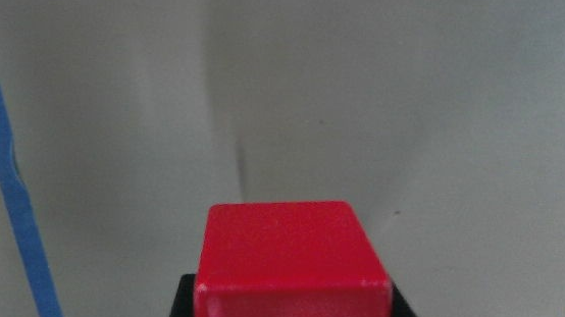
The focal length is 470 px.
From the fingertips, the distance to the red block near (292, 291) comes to 4.5 cm.
